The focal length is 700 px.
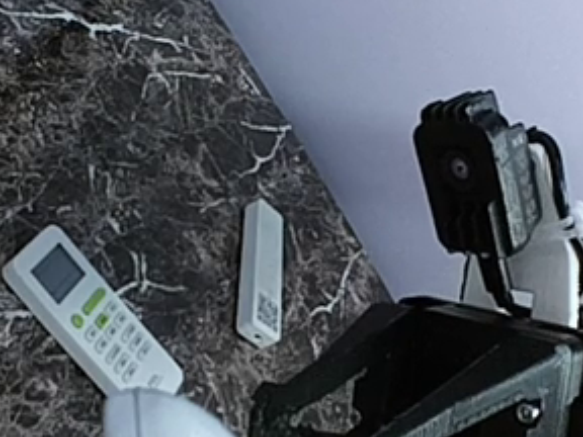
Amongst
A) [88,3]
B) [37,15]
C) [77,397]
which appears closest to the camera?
[77,397]

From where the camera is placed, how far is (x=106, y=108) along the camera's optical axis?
558 millimetres

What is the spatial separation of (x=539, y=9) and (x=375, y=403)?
2.187 ft

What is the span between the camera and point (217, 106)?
719 mm

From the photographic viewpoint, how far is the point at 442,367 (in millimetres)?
249

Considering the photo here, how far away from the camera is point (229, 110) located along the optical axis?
2.419ft

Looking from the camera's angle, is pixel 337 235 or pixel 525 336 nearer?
pixel 525 336

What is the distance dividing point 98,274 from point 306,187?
400mm

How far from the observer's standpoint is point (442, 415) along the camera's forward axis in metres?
0.192

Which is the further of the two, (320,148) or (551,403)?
(320,148)

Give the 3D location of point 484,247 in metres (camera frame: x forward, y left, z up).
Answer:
(0.235, -0.067, -0.011)

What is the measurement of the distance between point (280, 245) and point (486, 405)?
1.481ft

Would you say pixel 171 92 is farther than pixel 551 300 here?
Yes

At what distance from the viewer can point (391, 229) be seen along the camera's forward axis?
90.9 centimetres

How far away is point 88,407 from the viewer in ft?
1.317

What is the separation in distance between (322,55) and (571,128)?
1.095 feet

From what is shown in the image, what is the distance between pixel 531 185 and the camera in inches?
9.04

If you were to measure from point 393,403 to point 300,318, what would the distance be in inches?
15.86

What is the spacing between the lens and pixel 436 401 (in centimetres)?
19.8

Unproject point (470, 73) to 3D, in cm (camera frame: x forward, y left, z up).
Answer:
(82.9, -22.4, 17.3)

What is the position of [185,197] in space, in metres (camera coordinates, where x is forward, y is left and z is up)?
(0.591, 0.091, 0.018)

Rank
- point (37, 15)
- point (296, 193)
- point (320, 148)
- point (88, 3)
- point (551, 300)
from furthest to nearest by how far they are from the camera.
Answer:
point (320, 148) → point (296, 193) → point (88, 3) → point (37, 15) → point (551, 300)

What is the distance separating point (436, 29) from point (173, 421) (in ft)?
2.692
